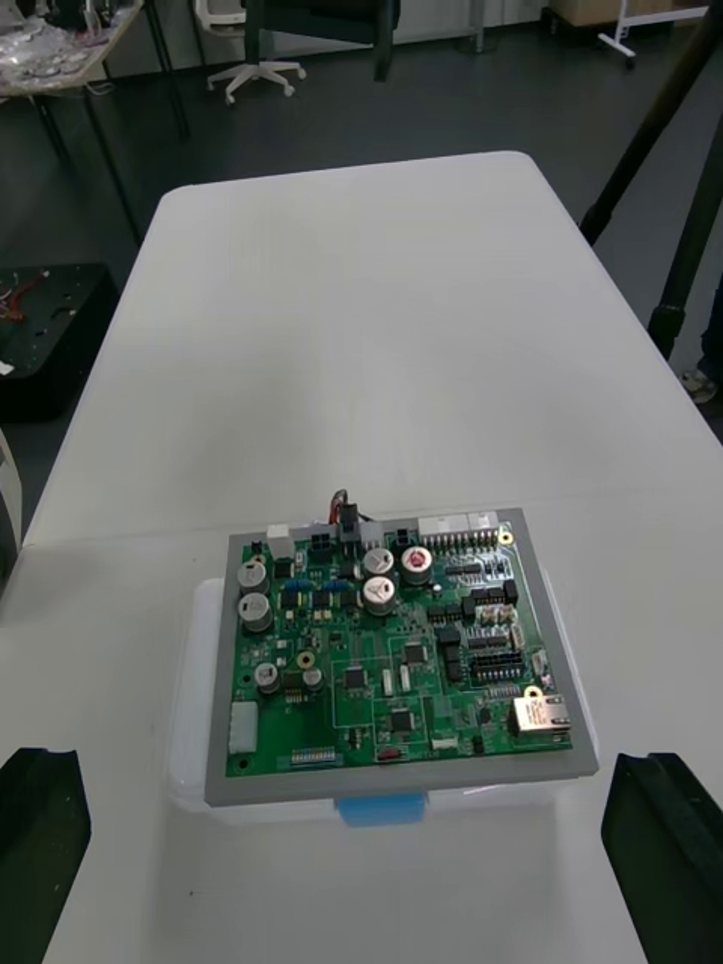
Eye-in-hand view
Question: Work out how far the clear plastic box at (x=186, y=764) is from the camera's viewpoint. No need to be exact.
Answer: 329 millimeters.

